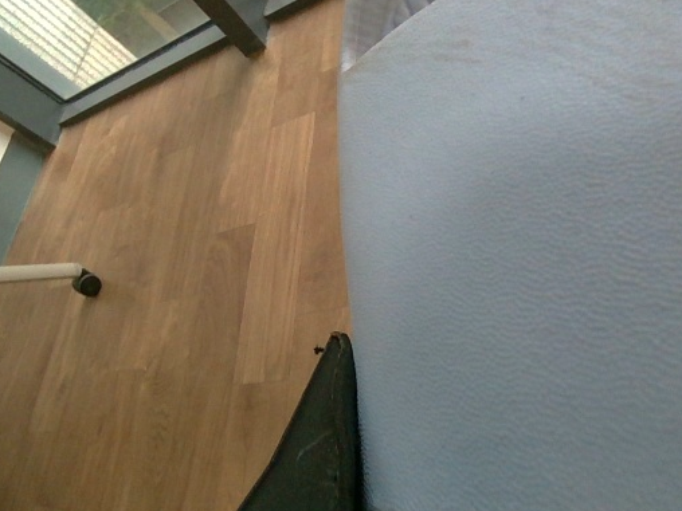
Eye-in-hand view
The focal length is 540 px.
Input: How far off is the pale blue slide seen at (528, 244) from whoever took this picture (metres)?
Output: 0.063 m.
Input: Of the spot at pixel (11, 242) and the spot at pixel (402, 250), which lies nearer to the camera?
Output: The spot at pixel (402, 250).
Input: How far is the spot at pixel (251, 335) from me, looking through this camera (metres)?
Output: 0.829 m.
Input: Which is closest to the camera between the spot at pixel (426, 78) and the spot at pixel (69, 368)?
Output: The spot at pixel (426, 78).
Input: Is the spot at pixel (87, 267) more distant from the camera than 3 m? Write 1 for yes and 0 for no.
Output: 0
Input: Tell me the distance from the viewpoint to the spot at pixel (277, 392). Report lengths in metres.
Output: 0.756 m.
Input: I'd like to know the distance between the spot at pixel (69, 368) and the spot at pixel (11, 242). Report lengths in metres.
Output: 0.502 m.
